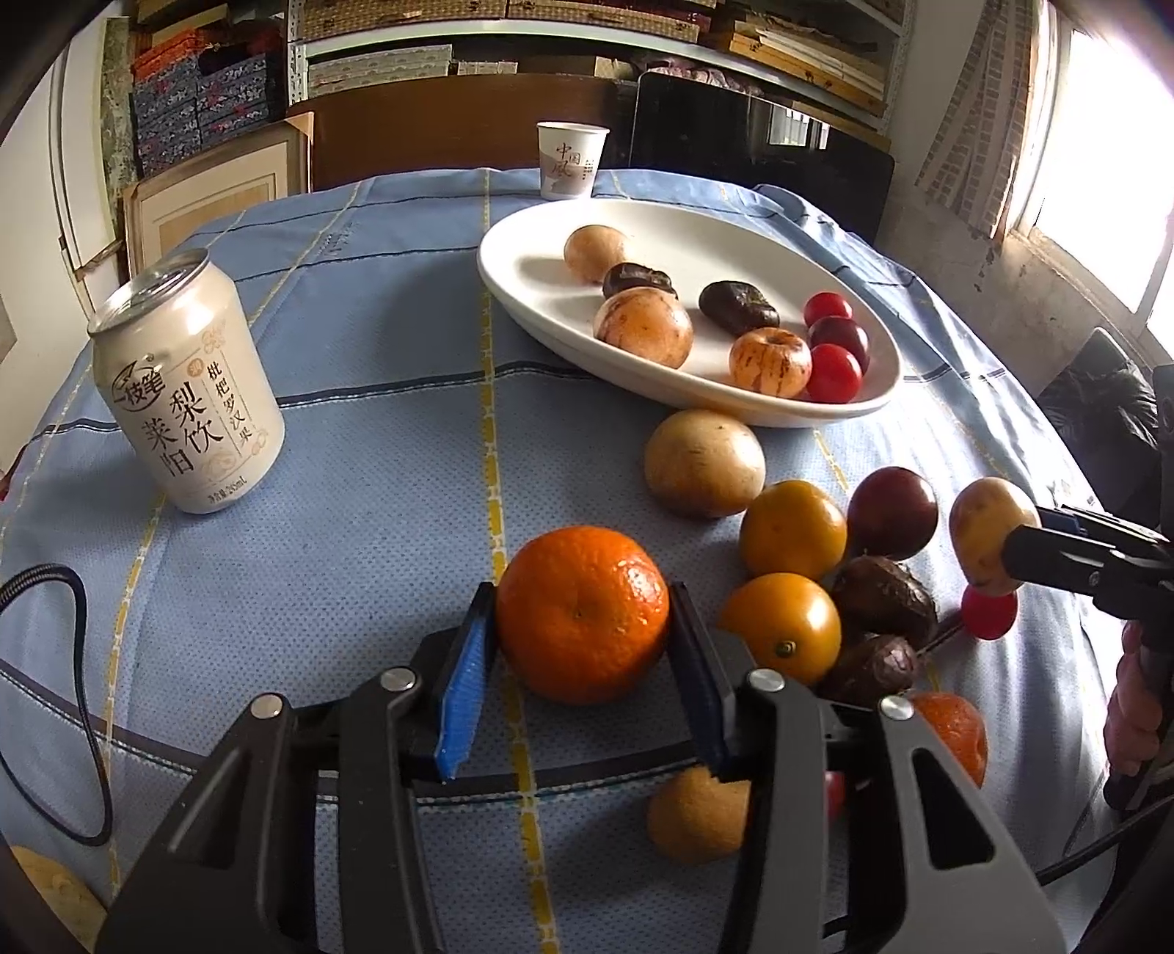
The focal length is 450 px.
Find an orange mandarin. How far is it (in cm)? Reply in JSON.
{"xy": [584, 613], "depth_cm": 9.8}
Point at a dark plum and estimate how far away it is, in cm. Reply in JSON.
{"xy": [892, 511], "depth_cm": 14.1}
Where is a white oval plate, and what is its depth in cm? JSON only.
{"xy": [734, 260], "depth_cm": 31.3}
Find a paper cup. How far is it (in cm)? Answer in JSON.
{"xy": [573, 158], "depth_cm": 36.1}
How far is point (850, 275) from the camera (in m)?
0.360
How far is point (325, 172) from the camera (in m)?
0.838
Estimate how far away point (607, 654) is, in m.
0.096
